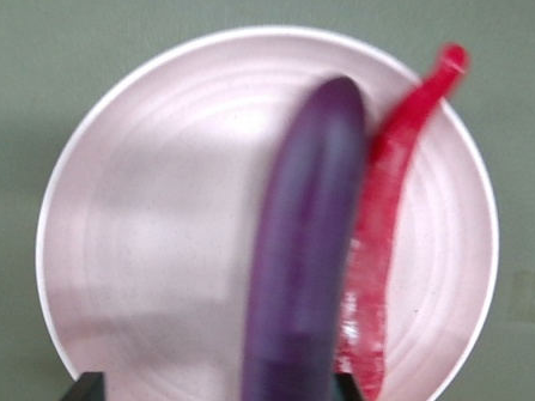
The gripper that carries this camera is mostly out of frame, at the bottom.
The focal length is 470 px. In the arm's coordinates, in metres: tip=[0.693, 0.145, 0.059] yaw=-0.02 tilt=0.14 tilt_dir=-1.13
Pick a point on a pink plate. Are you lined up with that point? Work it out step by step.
Pink plate: pixel (154, 192)
Going straight down, the gripper lands at: (218, 321)
Gap right in the picture ~ -0.026 m
Gap up in the picture ~ 0.062 m
Picture right, in the arm's axes = (cos(yaw), sin(yaw)) = (cos(-0.02), sin(-0.02)) = (1.000, -0.020)
Picture up, in the arm's axes = (-sin(yaw), cos(yaw)) = (0.020, 1.000)
Move = gap right * picture right + gap up * picture up = -0.026 * (1.000, -0.020) + 0.062 * (0.020, 1.000) = (-0.025, 0.063) m
Goal = tip + move = (0.693, 0.145) + (-0.025, 0.063) = (0.668, 0.208) m
Length of the move = sqrt((-0.025)**2 + 0.063**2) = 0.068 m
Lined up (within 0.02 m)? 0.068 >= 0.02, so no
